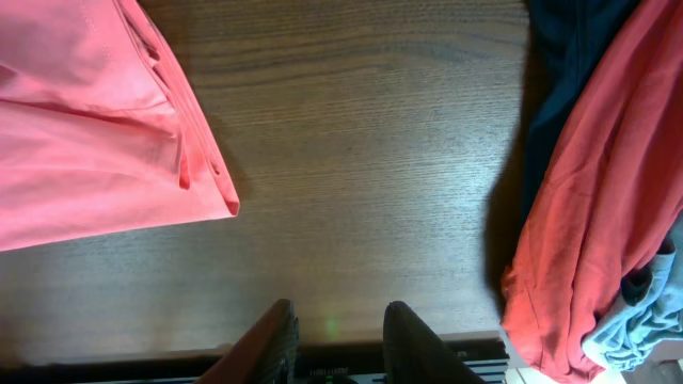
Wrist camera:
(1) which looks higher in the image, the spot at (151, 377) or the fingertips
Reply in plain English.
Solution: In the image, the fingertips appear higher than the spot at (151, 377).
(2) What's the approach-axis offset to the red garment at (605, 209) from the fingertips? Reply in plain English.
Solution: The approach-axis offset between the TCP and the red garment at (605, 209) is 13.2 centimetres.
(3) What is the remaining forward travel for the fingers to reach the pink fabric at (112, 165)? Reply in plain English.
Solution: The fingertips would draw level with the pink fabric at (112, 165) after a forward move of 17.4 centimetres.
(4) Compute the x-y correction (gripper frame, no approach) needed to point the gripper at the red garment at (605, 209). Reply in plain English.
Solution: The sideways and vertical offset from the gripper's axis to the red garment at (605, 209) is 17.7 centimetres to the right and 3.5 centimetres down.
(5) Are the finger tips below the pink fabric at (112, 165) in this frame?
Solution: Yes.
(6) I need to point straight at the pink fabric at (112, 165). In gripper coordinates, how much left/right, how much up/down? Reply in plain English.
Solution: Aligning the claw with the pink fabric at (112, 165) in gripper coordinates takes 17.4 centimetres to the left and 2.1 centimetres down.
